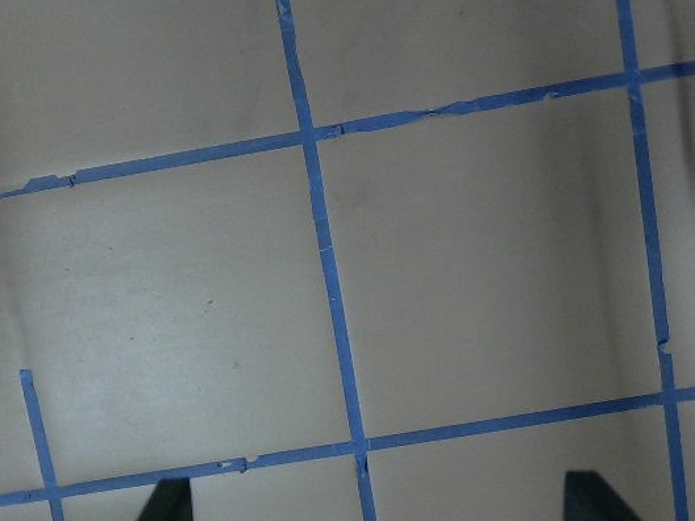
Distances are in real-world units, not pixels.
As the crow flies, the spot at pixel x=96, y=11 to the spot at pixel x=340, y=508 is 0.419 meters.
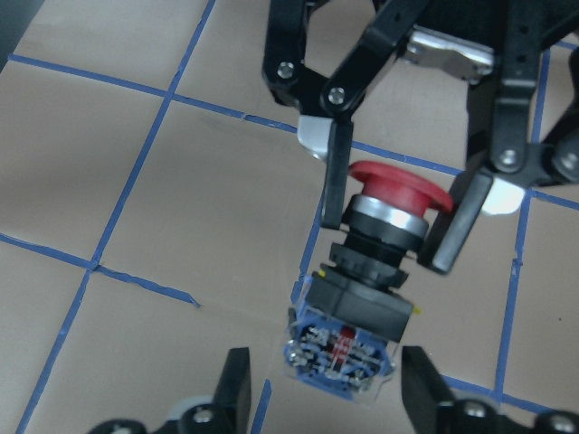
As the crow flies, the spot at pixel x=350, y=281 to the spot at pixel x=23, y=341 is 0.468 meters.
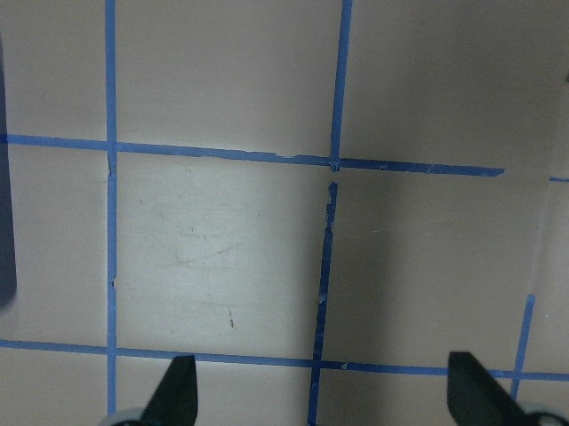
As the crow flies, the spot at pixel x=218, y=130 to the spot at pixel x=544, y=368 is 0.475 meters.
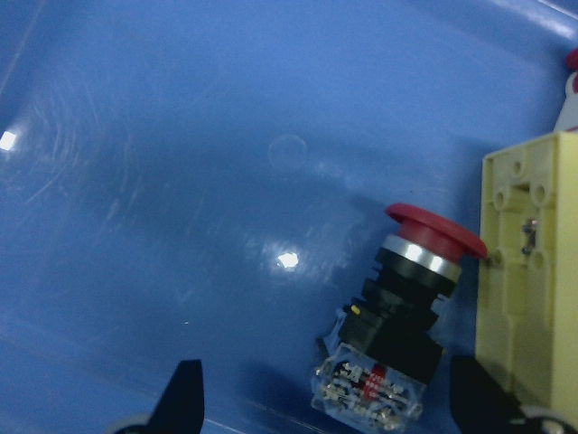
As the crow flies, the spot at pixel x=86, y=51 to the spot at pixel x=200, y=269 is 0.098 meters.
